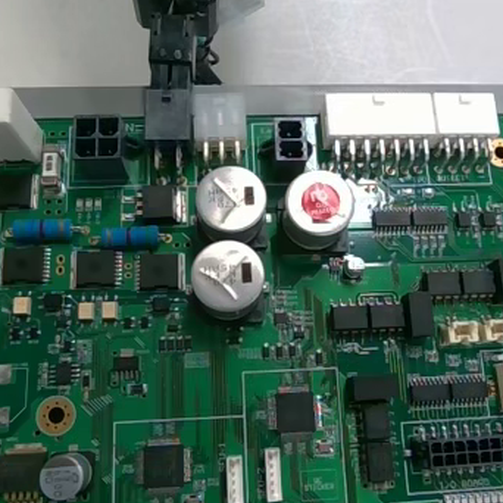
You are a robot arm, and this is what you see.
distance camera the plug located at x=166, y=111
Approximately 6 inches

